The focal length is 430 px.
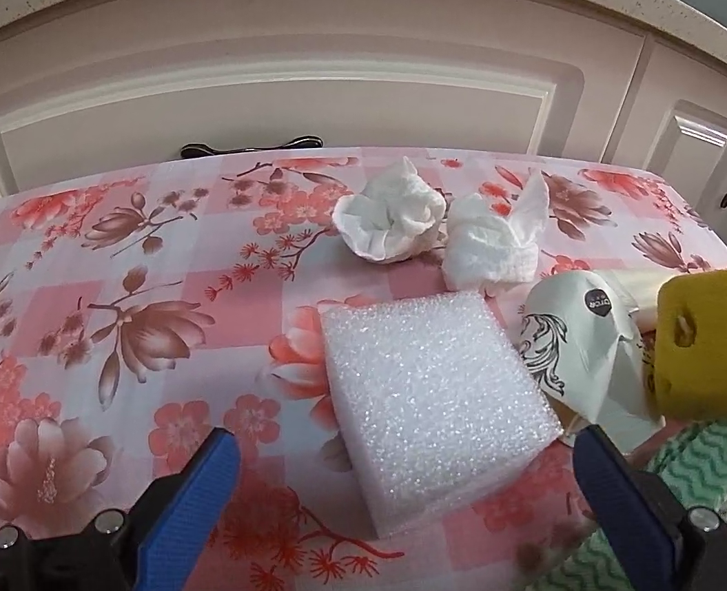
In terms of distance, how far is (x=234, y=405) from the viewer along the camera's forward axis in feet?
0.577

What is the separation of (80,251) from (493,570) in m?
0.301

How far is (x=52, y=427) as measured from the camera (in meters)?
0.158

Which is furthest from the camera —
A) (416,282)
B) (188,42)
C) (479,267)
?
(188,42)

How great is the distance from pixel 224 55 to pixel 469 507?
0.354 m

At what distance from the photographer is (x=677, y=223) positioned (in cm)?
31.5

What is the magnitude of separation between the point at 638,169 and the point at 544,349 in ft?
1.208

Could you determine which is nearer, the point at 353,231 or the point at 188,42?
the point at 353,231

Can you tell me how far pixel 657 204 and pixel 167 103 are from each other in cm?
46.2

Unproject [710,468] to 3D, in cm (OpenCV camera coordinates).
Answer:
(12.9, 6.5, 11.0)

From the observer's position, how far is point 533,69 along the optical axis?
1.077 feet

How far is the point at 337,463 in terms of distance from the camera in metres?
0.160

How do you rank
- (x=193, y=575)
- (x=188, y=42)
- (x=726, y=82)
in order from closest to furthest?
(x=193, y=575) < (x=188, y=42) < (x=726, y=82)

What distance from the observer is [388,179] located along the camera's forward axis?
8.77 inches

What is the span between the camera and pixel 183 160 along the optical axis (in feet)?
1.075

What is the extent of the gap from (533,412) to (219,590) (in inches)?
5.03

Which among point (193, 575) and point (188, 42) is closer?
point (193, 575)

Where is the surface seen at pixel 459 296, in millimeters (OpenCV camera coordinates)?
(36, 0, 156)

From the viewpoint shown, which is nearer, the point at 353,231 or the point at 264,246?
the point at 353,231

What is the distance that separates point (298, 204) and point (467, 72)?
0.196 meters

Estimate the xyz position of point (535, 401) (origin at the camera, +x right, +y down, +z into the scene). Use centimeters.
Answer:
(5.5, 3.4, 12.6)

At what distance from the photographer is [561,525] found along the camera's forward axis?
139 mm

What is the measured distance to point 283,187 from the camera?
299 mm
